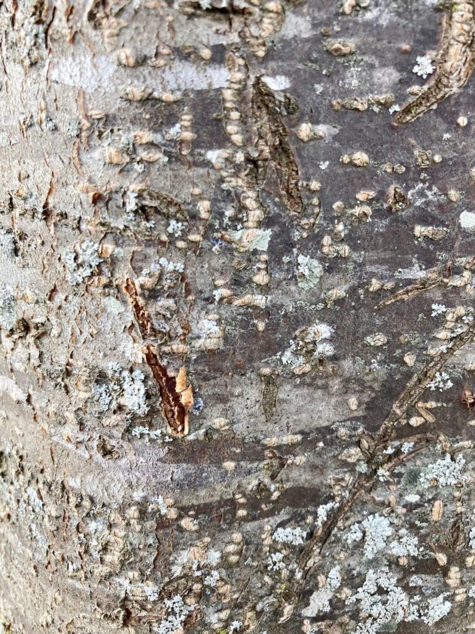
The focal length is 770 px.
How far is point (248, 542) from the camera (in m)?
0.308
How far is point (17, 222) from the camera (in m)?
0.293
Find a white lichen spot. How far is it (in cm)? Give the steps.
Location: (444, 472)
Edge pixels: (419, 480), (464, 465)
Apparent size = √((464 - 419)² + (480 - 465)²) = 47 px
Real size ≈ 2.0 cm
Depth = focal length · real size / apparent size = 770 · 2.0 / 47 = 32.8 cm
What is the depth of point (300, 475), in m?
0.310
